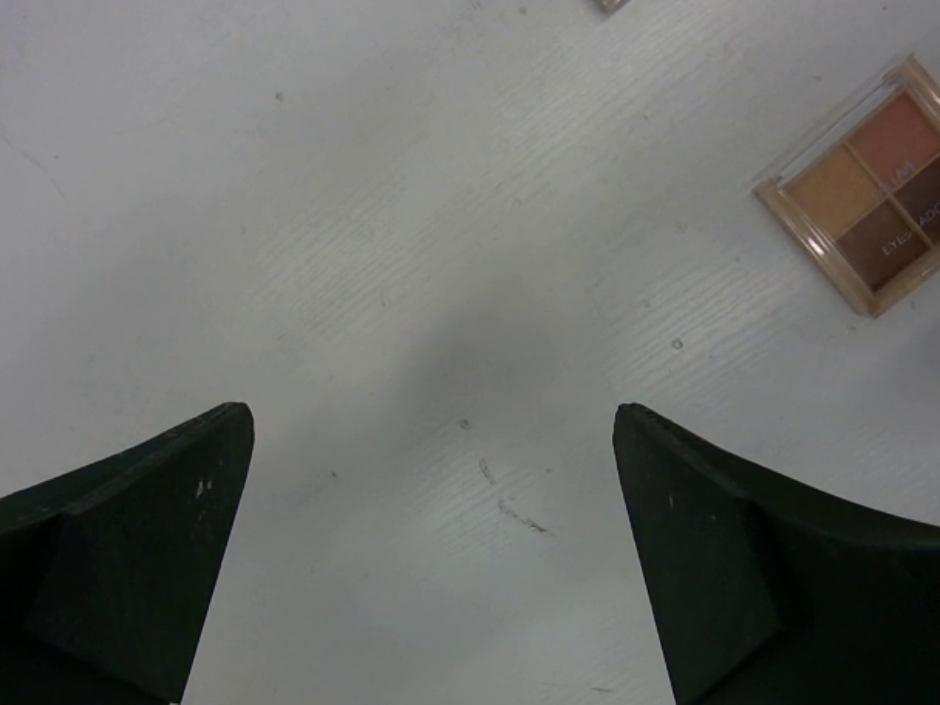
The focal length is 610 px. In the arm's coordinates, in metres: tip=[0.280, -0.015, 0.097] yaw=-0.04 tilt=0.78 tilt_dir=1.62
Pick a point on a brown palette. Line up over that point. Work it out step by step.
Brown palette: at (860, 197)
Where the gripper would land: (462, 365)
Gap right in the picture ~ 0.151 m
Gap up in the picture ~ 0.065 m
Picture right, in the arm's axes = (cos(yaw), sin(yaw)) = (cos(-0.04), sin(-0.04)) = (0.999, -0.040)
Picture up, in the arm's axes = (-sin(yaw), cos(yaw)) = (0.040, 0.999)
Move = gap right * picture right + gap up * picture up = 0.151 * (0.999, -0.040) + 0.065 * (0.040, 0.999) = (0.153, 0.059) m
Target = tip + move = (0.280, -0.015) + (0.153, 0.059) = (0.433, 0.044) m
Length of the move = sqrt(0.153**2 + 0.059**2) = 0.164 m
Lined up to begin with (within 0.02 m)? 0.164 >= 0.02, so no
